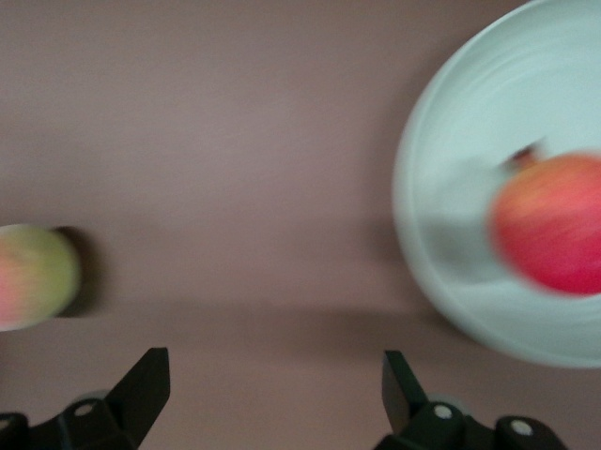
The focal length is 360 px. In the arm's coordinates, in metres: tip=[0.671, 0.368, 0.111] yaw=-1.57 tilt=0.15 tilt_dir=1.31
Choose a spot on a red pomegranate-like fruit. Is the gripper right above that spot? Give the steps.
Red pomegranate-like fruit: pixel (546, 213)
Spot straight below the gripper: (309, 294)
Gap right in the picture ≈ 0.110 m
Gap up in the picture ≈ 0.065 m
Picture right, in the arm's axes = (cos(yaw), sin(yaw)) = (cos(-1.57), sin(-1.57)) = (0.001, -1.000)
Picture up, in the arm's axes = (-sin(yaw), cos(yaw)) = (1.000, 0.001)
Move = gap right × picture right + gap up × picture up = 0.110 × (0.001, -1.000) + 0.065 × (1.000, 0.001) = (0.065, -0.110) m
New position = tip + move = (0.671, 0.368) + (0.065, -0.110) = (0.736, 0.258) m
Length of the move = √(0.065² + (-0.110)²) = 0.128 m
Lined up (within 0.02 m)? 0.128 ≥ 0.02, so no
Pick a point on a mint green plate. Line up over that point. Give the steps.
Mint green plate: pixel (520, 84)
Spot straight below the gripper: (309, 294)
Gap right in the picture ≈ 0.142 m
Gap up in the picture ≈ 0.145 m
Picture right, in the arm's axes = (cos(yaw), sin(yaw)) = (cos(-1.57), sin(-1.57)) = (0.001, -1.000)
Picture up, in the arm's axes = (-sin(yaw), cos(yaw)) = (1.000, 0.001)
Move = gap right × picture right + gap up × picture up = 0.142 × (0.001, -1.000) + 0.145 × (1.000, 0.001) = (0.145, -0.142) m
New position = tip + move = (0.671, 0.368) + (0.145, -0.142) = (0.816, 0.226) m
Length of the move = √(0.145² + (-0.142)²) = 0.203 m
Already lined up (within 0.02 m)? 0.203 ≥ 0.02, so no
